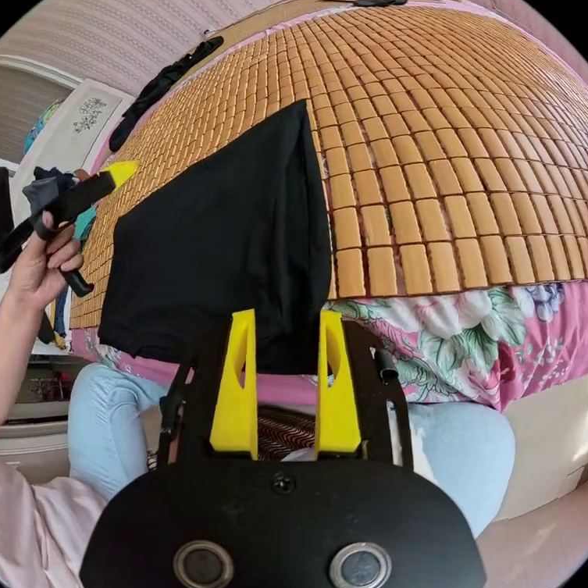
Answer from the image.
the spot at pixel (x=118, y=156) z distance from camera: 0.655 metres.
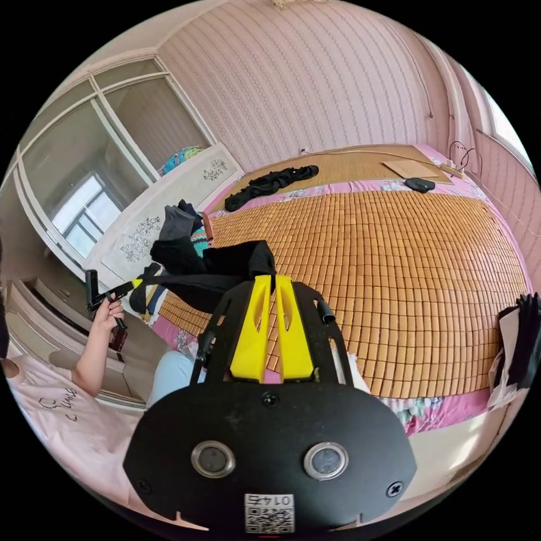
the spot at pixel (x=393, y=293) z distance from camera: 0.353 metres.
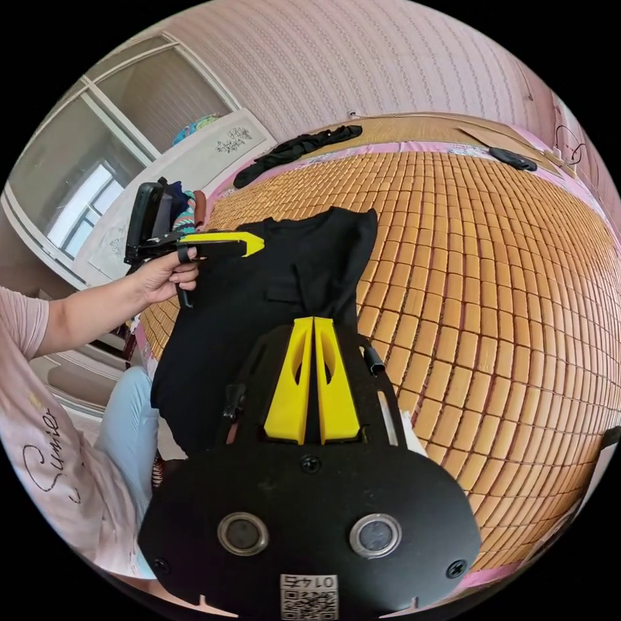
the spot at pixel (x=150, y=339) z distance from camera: 0.489 metres.
